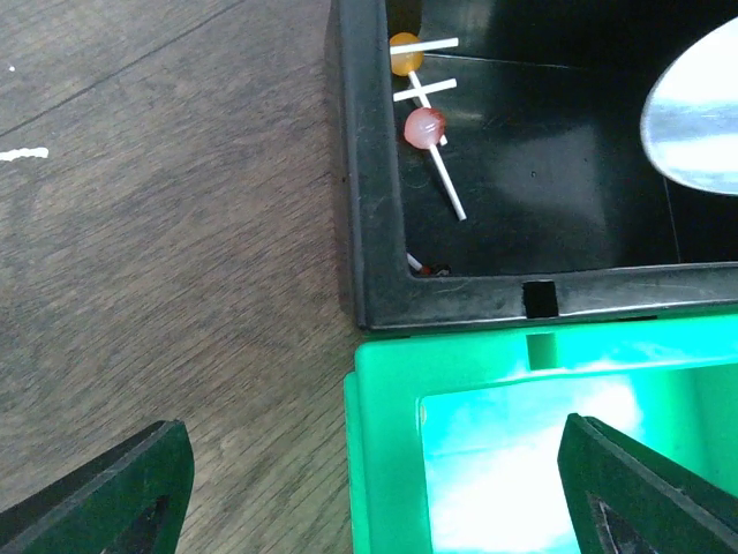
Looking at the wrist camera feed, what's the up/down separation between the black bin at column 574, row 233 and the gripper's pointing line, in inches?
0.5 in up.

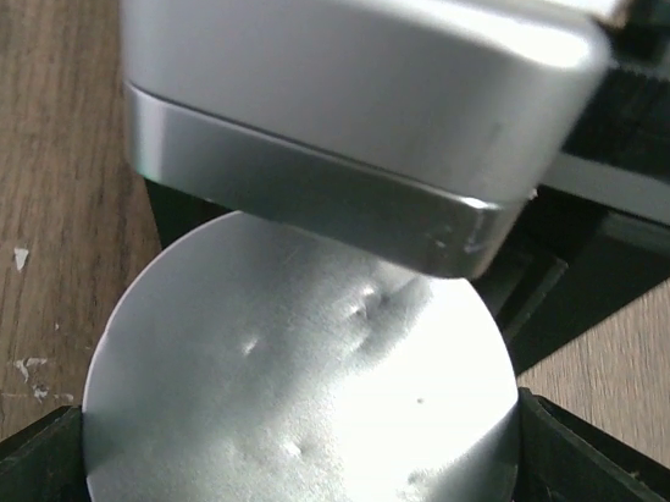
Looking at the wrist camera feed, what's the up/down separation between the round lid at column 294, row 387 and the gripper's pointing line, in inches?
0.6 in up.

